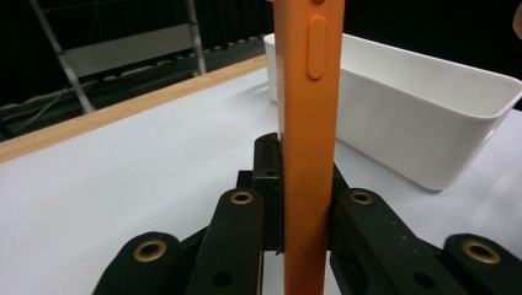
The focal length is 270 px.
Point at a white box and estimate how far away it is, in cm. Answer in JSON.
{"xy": [425, 106], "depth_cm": 22.4}
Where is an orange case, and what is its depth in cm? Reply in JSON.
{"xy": [309, 19], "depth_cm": 6.1}
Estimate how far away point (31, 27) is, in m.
1.55
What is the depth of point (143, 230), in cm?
24.3
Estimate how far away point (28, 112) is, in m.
1.65
